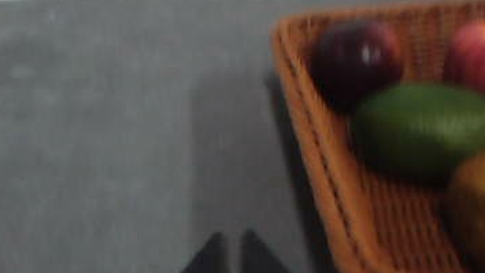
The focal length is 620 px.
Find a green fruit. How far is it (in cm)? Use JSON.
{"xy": [414, 131], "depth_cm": 32.4}
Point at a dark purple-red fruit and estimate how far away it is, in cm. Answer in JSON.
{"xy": [356, 59], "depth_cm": 39.0}
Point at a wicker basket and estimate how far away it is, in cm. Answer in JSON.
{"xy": [396, 258], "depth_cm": 30.1}
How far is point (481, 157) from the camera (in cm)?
29.6
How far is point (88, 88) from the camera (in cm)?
49.8
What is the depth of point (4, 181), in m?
0.391
